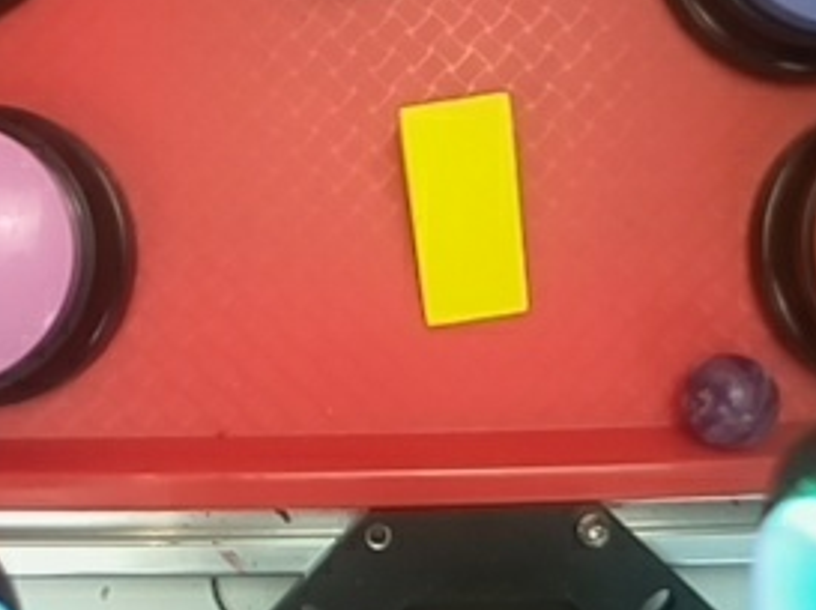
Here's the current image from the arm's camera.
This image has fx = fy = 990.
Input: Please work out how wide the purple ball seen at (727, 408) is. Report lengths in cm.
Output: 2.5 cm.
